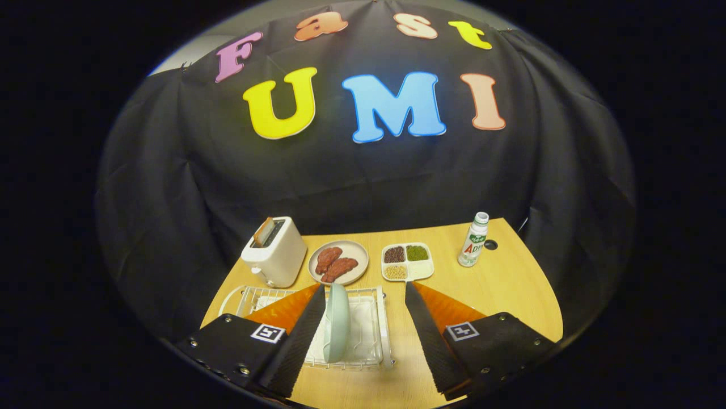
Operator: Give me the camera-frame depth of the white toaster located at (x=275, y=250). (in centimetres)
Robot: 44.8 cm
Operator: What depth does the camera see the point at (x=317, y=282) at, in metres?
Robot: 0.511 m
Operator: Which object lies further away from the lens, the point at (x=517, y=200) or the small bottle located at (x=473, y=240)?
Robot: The point at (x=517, y=200)
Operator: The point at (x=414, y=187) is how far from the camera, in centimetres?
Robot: 68.6 cm
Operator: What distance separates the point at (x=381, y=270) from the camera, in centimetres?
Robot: 52.8 cm
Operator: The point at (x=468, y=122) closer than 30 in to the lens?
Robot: Yes
